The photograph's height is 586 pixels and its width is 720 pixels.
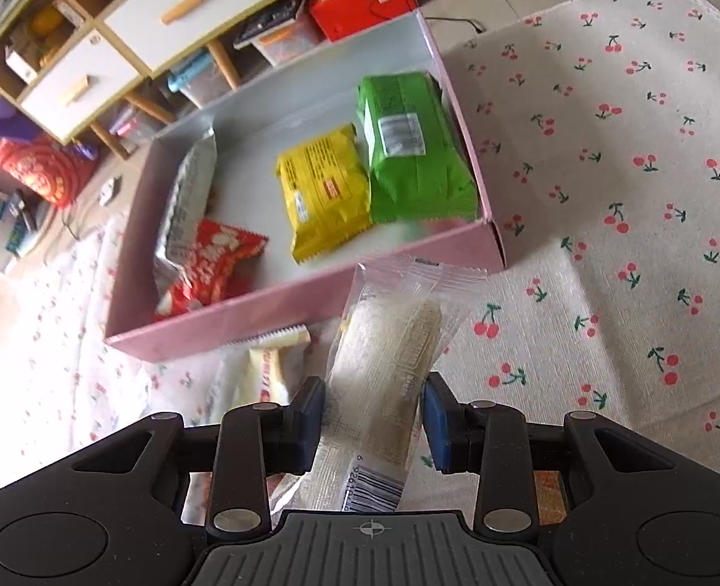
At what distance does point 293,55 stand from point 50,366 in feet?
3.075

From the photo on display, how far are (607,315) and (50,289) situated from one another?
535 mm

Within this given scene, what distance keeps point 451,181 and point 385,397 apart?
0.451 ft

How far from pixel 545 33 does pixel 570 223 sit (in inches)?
6.60

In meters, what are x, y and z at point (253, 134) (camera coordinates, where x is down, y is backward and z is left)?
(-0.131, -0.361, 0.089)

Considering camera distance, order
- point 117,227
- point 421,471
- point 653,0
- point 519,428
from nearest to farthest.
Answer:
point 519,428 → point 421,471 → point 653,0 → point 117,227

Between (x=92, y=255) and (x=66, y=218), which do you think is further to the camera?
(x=66, y=218)

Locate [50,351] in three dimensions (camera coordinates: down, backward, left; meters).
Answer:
(0.063, -0.394, 0.318)

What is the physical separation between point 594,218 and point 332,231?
0.146 m

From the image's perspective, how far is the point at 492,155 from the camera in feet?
0.839

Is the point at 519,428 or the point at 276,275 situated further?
the point at 276,275

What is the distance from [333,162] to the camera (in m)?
0.272

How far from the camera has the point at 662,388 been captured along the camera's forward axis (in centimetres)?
16.4

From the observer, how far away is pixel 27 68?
88.3 centimetres

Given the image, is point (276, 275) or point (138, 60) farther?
point (138, 60)

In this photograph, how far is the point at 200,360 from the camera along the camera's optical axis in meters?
0.285

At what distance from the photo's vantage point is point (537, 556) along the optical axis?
5.0 cm

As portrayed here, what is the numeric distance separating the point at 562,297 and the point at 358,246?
120 millimetres

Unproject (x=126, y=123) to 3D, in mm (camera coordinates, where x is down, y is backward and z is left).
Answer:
(-476, -1132, 670)

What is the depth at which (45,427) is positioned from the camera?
13.78 inches

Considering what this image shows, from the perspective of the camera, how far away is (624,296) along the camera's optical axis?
0.189 meters

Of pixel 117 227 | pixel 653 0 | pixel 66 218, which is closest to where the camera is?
pixel 653 0

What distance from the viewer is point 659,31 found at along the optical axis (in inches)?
8.90
